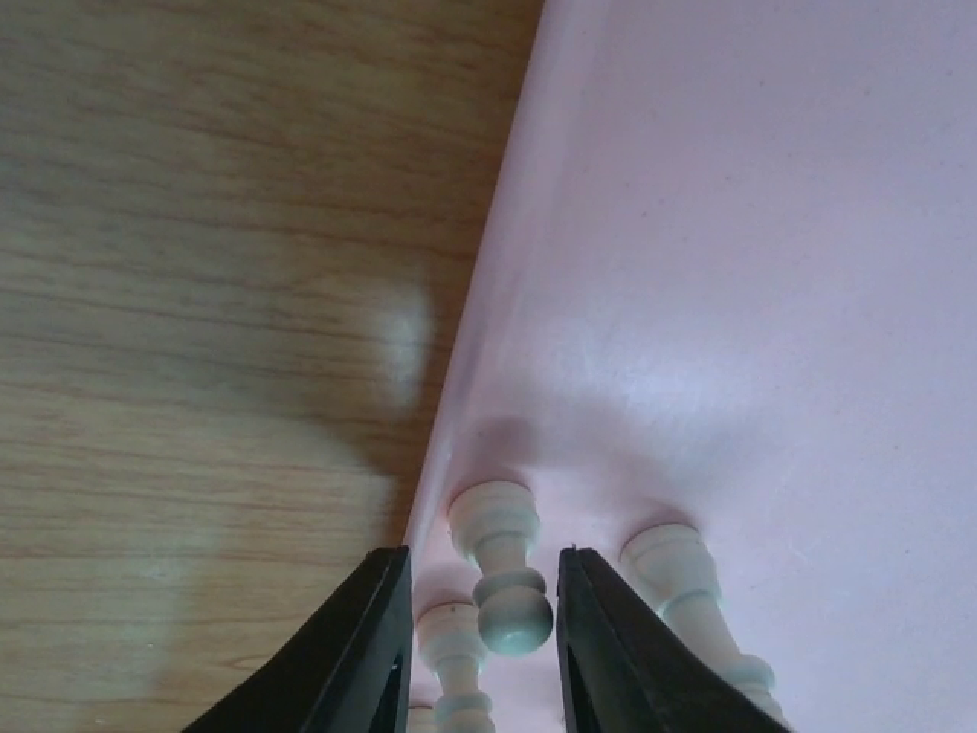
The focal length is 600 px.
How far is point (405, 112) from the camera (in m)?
0.07
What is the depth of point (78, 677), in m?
0.13
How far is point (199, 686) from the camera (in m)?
0.14
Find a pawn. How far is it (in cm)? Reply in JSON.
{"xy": [493, 518], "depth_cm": 10.2}
